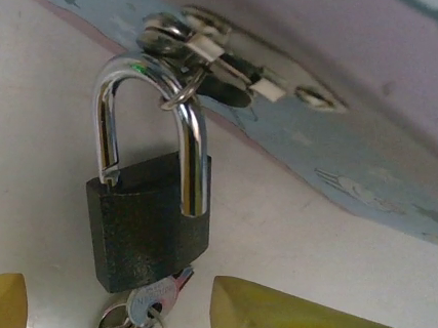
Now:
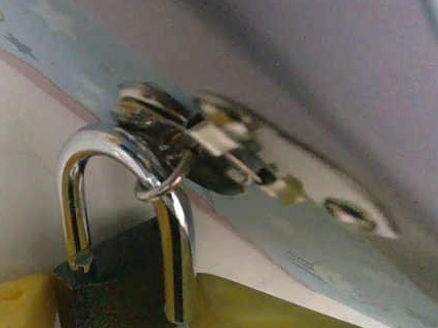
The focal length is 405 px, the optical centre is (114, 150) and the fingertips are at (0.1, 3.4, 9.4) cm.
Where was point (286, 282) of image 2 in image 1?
[327, 207]
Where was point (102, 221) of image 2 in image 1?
[141, 152]
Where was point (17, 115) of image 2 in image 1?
[70, 61]
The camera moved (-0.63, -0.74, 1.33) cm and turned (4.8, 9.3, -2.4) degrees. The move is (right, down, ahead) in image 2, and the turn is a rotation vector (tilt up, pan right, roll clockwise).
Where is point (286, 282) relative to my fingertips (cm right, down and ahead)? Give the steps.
Same point in image 1: (327, 207)
Lens distortion: small
With the camera's turn undone = (327, 207) rotated by (-4.8, -9.3, 2.4) degrees = (249, 244)
Disparity in y = 244 - 282 = -38 px
Pixels from centre = 244 - 150 = 94 px
Depth = (focal length * move down - pixels from centre * move ahead) / disparity = (405 * (-0.74) - 94 * 1.33) / (-38) = (-299.7 - 125.02) / (-38) = -424.72 / (-38) = 11.2 cm
Right of the camera = (x - centre x) * depth / focal length = (286 - 114) * 11.2 / 405 = 4.8 cm
Down from the camera = (y - centre y) * depth / focal length = (282 - 150) * 11.2 / 405 = 3.7 cm
Offset = (right, down, depth) - fingertips = (4.8, 3.7, 11.2) - (0.1, 3.4, 9.4) = (4.7, 0.3, 1.8) cm
Between the fingers? no
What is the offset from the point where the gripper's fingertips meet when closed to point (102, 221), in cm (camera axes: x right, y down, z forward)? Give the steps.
Same point in image 1: (141, 152)
Lens distortion: small
With the camera's turn undone = (141, 152) rotated by (-4.8, -9.3, 2.4) degrees = (74, 186)
Disparity in y = 186 - 221 = -35 px
Pixels from centre = 186 - 150 = 36 px
Depth = (focal length * move down - pixels from centre * move ahead) / disparity = (405 * (-0.74) - 36 * 1.33) / (-35) = (-299.7 - 47.88) / (-35) = -347.58 / (-35) = 9.9 cm
Right of the camera = (x - centre x) * depth / focal length = (102 - 114) * 9.9 / 405 = -0.3 cm
Down from the camera = (y - centre y) * depth / focal length = (221 - 150) * 9.9 / 405 = 1.7 cm
Offset = (right, down, depth) - fingertips = (-0.3, 1.7, 9.9) - (0.1, 3.4, 9.4) = (-0.4, -1.7, 0.5) cm
Between the fingers? maybe
